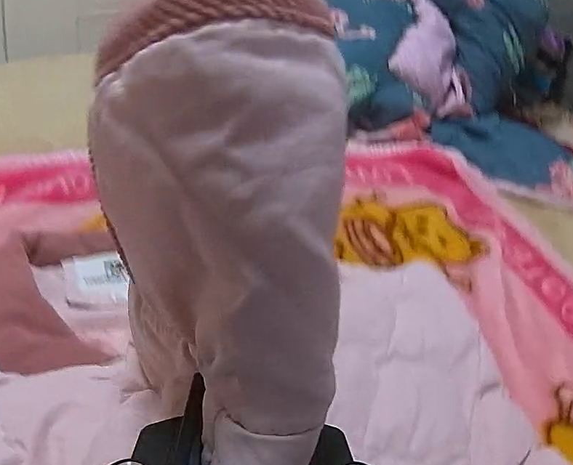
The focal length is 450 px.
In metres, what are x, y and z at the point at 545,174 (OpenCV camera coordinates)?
(0.519, -0.127, 0.785)

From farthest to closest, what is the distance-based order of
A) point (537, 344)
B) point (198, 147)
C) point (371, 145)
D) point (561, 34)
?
point (561, 34)
point (371, 145)
point (537, 344)
point (198, 147)

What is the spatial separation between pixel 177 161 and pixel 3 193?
54.0 cm

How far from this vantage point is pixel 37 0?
1.836m

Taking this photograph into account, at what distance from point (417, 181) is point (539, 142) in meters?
0.418

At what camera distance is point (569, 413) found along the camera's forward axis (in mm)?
319

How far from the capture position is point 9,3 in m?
1.764

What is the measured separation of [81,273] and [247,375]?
0.342 metres

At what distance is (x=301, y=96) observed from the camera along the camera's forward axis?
63 millimetres

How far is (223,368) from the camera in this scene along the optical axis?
0.067 meters

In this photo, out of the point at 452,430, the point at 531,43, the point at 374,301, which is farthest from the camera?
the point at 531,43

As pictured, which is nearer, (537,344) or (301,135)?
(301,135)

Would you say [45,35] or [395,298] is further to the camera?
[45,35]

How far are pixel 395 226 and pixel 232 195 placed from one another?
0.507 meters

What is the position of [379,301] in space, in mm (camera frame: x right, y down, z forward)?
(72, 52, 338)

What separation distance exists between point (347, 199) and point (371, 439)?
38.8 cm

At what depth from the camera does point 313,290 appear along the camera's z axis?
0.065 metres

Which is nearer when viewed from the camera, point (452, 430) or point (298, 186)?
point (298, 186)

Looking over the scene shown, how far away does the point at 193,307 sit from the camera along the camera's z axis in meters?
0.072

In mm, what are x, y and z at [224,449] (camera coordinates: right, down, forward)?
(-10, 37, 70)

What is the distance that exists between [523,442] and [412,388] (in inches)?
3.93

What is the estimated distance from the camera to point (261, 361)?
6.6cm

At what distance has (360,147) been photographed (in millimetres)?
754
